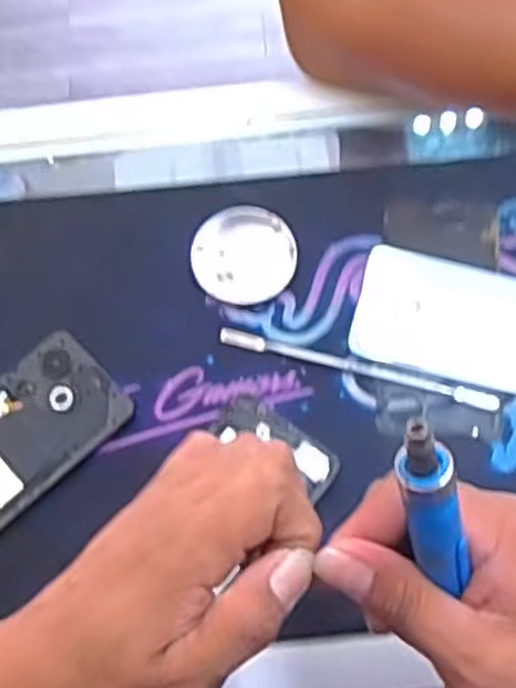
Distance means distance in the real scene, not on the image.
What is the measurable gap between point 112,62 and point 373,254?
1.65 metres

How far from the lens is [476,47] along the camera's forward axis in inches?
19.42

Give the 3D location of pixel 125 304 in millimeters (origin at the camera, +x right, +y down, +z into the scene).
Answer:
(-82, -25, 506)

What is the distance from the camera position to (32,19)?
2.04 metres

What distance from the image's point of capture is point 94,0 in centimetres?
205.9

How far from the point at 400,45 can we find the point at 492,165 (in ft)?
0.32

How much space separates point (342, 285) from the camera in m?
0.50

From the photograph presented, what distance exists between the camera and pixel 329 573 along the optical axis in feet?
0.94

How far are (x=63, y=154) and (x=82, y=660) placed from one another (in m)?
0.41

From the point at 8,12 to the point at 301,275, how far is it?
1.84 metres

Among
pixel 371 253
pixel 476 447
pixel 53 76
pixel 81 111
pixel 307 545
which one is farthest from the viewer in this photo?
pixel 53 76

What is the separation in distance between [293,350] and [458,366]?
0.325ft

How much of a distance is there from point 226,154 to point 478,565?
0.55m

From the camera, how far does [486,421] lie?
45.2 centimetres

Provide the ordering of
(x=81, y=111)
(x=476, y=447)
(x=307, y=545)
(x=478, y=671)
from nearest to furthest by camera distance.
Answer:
(x=478, y=671) → (x=307, y=545) → (x=476, y=447) → (x=81, y=111)

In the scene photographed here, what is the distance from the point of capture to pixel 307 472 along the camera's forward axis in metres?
0.44

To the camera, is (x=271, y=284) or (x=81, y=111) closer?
(x=271, y=284)

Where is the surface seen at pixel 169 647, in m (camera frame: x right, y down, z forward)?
(-0.030, 0.105, 0.273)

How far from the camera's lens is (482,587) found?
279mm

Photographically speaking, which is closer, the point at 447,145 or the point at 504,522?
the point at 504,522

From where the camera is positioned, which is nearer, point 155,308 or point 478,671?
point 478,671

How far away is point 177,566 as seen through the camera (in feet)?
0.90

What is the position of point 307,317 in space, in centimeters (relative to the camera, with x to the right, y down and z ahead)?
(3.0, -1.6, 49.3)
